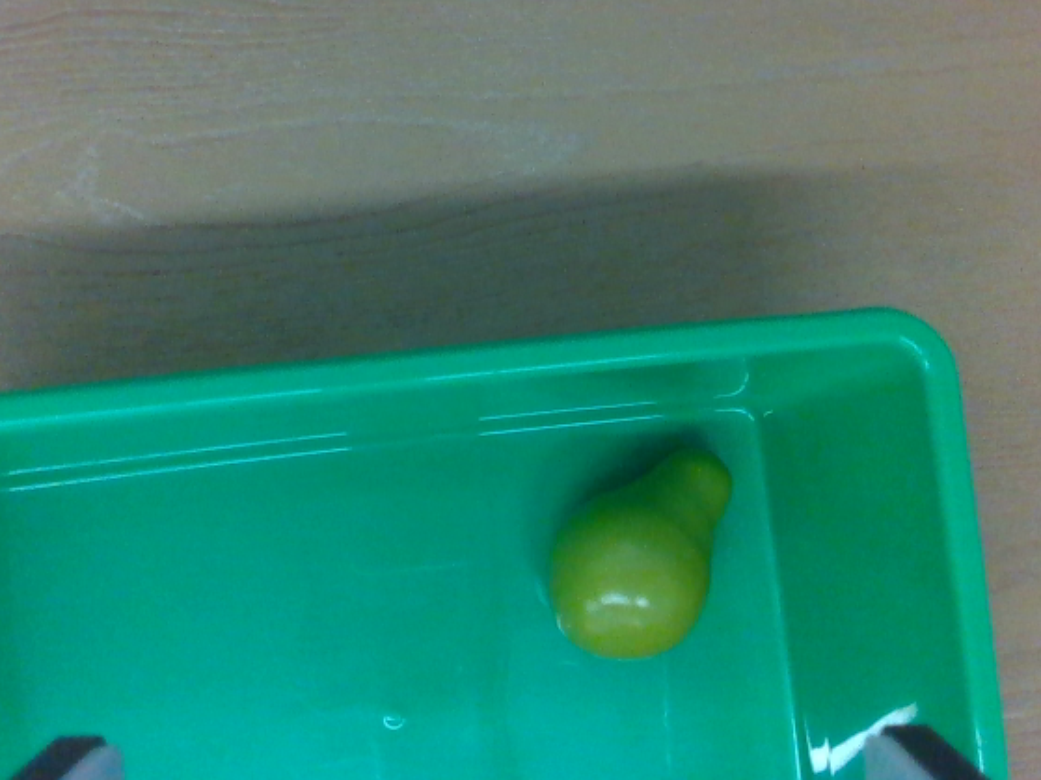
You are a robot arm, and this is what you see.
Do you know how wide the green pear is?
5.8 centimeters.
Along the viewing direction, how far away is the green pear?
43.2 centimeters.
